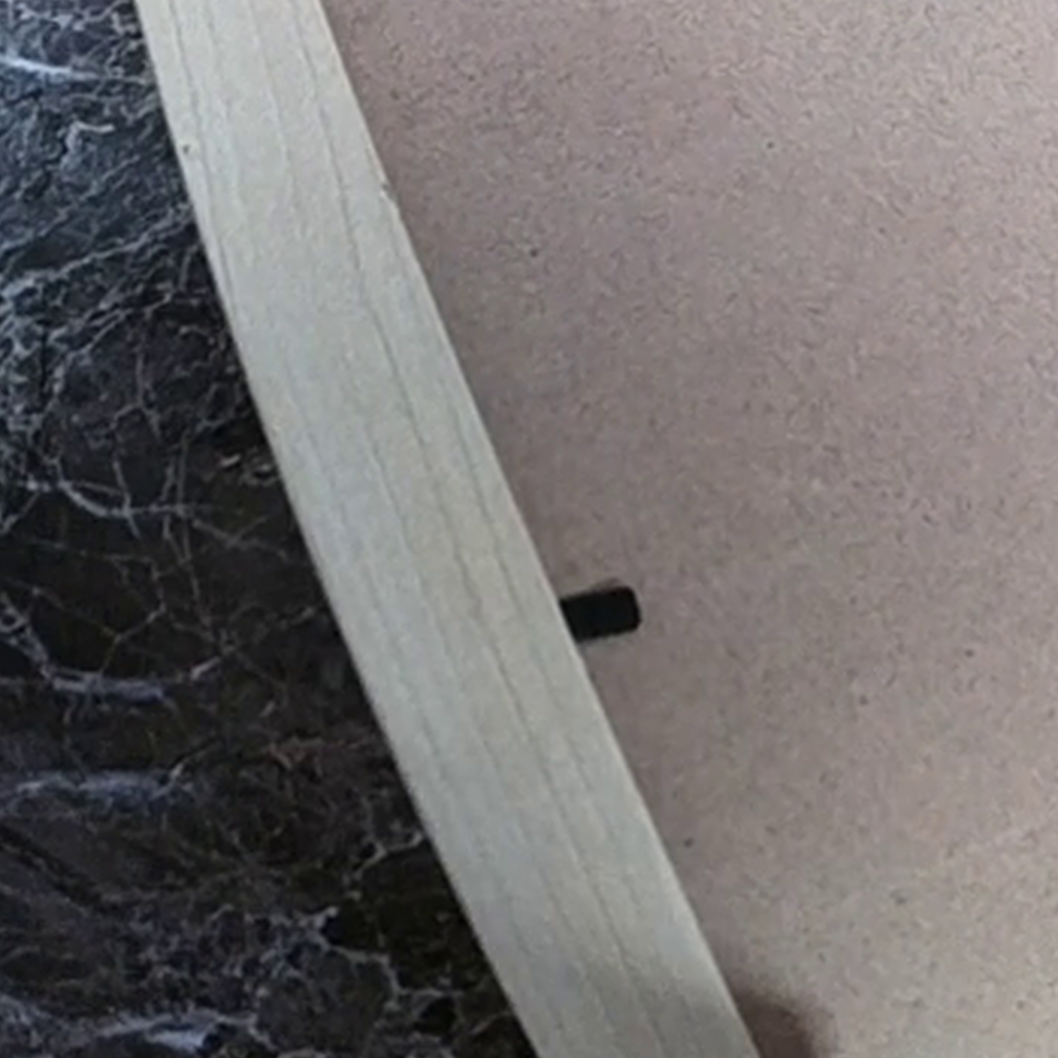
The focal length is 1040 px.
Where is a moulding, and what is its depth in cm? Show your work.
Pixel: (415, 545)
Edges: (340, 621), (530, 543)
Size in pixels = sqrt((530 - 340)^2 + (621 - 543)^2) = 205 px
Actual size: about 1.9 cm
Distance = focal length * actual size / size in pixels = 1040 * 1.9 / 205 = 9.6 cm
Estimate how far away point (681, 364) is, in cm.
11.1
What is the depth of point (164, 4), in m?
0.095
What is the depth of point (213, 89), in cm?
9.5
